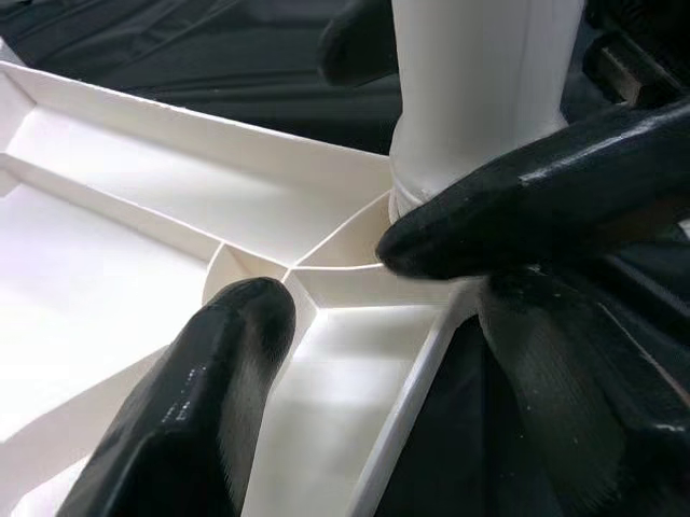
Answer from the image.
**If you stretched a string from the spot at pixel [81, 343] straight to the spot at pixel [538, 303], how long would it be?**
I'd say 18.3 cm.

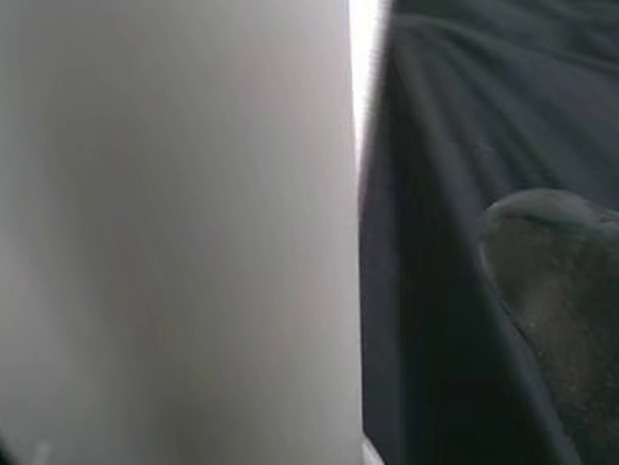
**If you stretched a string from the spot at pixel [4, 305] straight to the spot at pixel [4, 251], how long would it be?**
I'd say 0.7 cm.

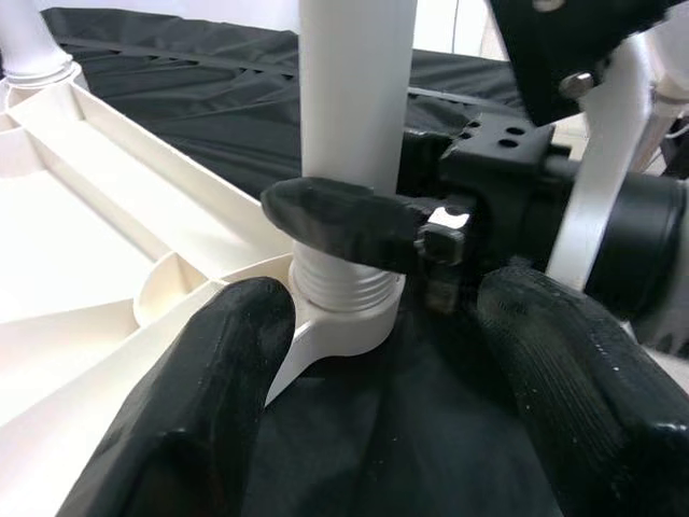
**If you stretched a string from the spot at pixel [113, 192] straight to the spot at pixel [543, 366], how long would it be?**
I'd say 26.7 cm.

